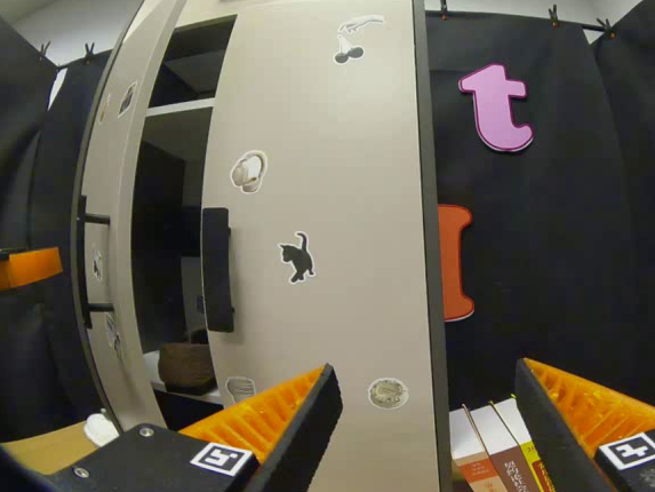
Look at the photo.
### Which is at less depth: the spot at pixel 223,241 or the spot at pixel 516,134?
the spot at pixel 223,241

### Give me the range from the camera to the spot at pixel 498,150. Use m.
0.805m

### How far back from the lens is the spot at pixel 615,129 (m)?
0.693m

### Let me know the depth of the spot at pixel 502,189. Use m.
0.806m

### What's the distance to the spot at pixel 554,268 from the camera position (m)?
0.748m

### What's the distance to the spot at pixel 592,191 from the camera position (m)?
0.709m

